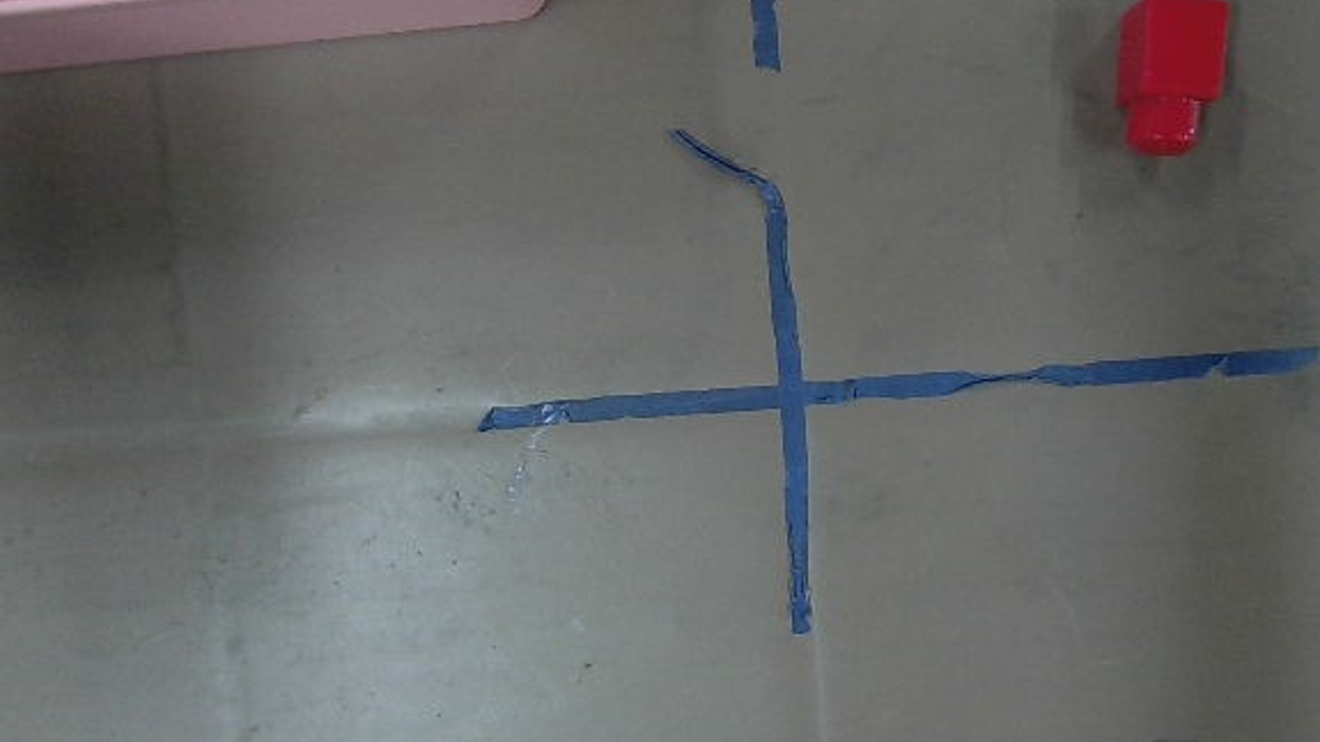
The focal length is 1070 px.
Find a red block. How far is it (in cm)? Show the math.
Location: (1171, 60)
Edge pixels: (1117, 71), (1223, 80)
Span in pixels = sqrt((1223 - 1117)**2 + (80 - 71)**2) = 106 px
Real span ~ 3.9 cm
Distance from the camera = focal length * real span / span in pixels = 1070 * 3.9 / 106 = 39.4 cm
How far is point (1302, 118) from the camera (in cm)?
43.7
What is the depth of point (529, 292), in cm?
44.5
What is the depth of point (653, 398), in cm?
44.9
